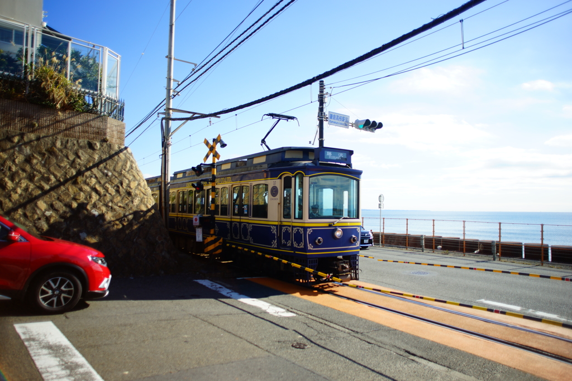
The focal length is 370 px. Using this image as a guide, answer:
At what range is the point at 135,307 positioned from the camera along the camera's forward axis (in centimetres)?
711

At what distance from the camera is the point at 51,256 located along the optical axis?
20.4ft

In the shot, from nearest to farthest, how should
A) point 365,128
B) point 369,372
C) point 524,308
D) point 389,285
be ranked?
point 369,372
point 524,308
point 389,285
point 365,128

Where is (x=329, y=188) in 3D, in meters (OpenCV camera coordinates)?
(1.14, -0.04, 9.65)

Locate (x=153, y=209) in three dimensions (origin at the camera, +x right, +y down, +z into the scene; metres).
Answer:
(-4.42, 0.64, 12.24)

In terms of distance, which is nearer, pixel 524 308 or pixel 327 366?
pixel 327 366

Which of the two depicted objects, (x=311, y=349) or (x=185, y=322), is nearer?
(x=311, y=349)

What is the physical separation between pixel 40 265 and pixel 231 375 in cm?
404

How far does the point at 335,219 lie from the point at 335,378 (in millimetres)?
5561

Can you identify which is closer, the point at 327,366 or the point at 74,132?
the point at 327,366

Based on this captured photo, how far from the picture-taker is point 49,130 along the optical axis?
464 inches

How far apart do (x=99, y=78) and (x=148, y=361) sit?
12682 mm

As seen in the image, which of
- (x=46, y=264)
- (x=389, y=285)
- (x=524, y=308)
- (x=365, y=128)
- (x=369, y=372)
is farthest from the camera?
(x=365, y=128)

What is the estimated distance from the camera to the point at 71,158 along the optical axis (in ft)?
38.2

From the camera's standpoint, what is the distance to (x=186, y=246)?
54.6ft

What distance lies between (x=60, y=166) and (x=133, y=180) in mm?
2186

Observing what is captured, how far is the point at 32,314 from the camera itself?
6.15m

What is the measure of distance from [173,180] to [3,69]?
313 inches

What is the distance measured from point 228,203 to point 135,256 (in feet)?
11.0

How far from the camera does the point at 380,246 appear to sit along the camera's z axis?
2264 centimetres

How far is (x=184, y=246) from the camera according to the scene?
17.0 metres

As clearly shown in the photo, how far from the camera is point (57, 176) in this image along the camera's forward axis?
36.5ft

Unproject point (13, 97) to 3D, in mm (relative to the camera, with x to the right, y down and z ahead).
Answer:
(-8632, -2933, 11562)
